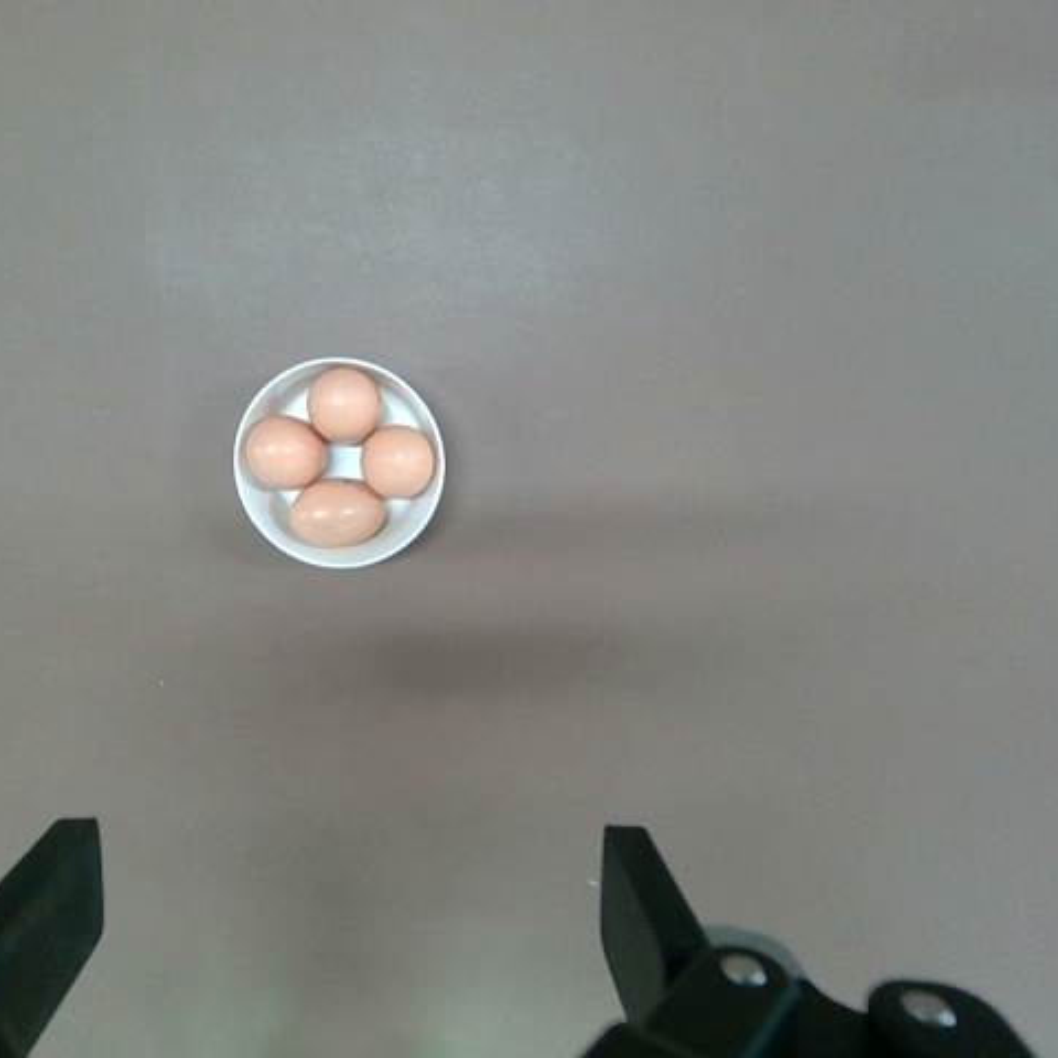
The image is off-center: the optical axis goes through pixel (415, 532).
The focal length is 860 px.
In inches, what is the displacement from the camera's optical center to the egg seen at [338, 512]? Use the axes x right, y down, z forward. (-1.7, -0.4, 19.1)
